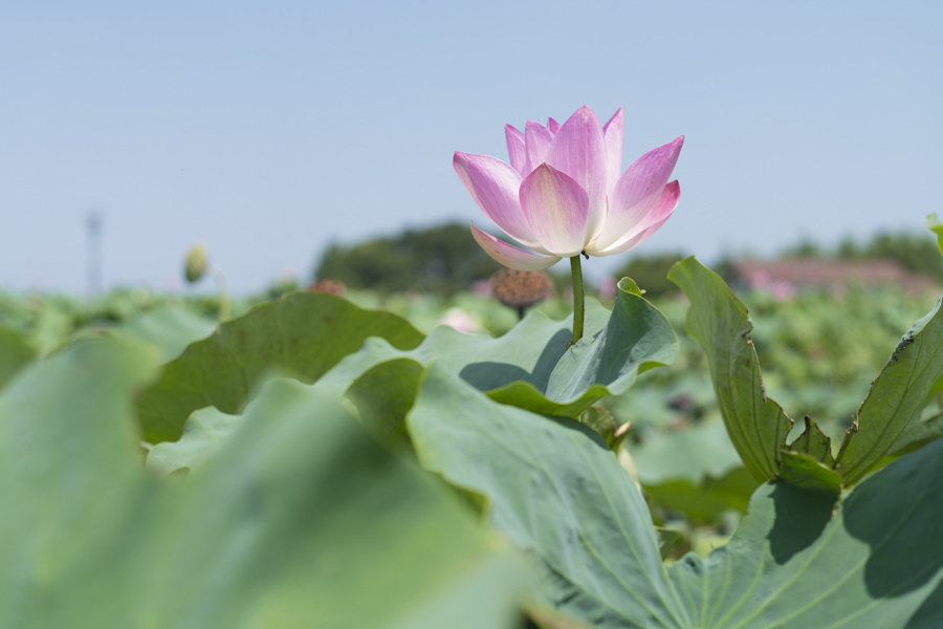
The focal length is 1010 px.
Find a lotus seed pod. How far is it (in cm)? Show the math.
Position in the image: (521, 287)
Edge pixels: (491, 287), (552, 287)
Size in pixels = 552 - 491 = 61 px
Real size ~ 9.3 cm
Depth = focal length * real size / size in pixels = 1010 * 9.3 / 61 = 154.0 cm
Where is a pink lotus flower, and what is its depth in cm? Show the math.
Position in the image: (570, 191)
Edge pixels: (472, 197), (677, 182)
Size in pixels = sqrt((677 - 472)**2 + (197 - 182)**2) = 206 px
Real size ~ 17.7 cm
Depth = focal length * real size / size in pixels = 1010 * 17.7 / 206 = 86.8 cm
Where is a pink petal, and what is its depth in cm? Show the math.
Position in the image: (584, 163)
Edge pixels: (574, 113), (595, 236)
Size in pixels = sqrt((595 - 574)**2 + (236 - 113)**2) = 125 px
Real size ~ 10.6 cm
Depth = focal length * real size / size in pixels = 1010 * 10.6 / 125 = 85.6 cm
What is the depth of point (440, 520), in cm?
47.3
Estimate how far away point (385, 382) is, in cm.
79.0
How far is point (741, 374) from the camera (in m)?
0.823
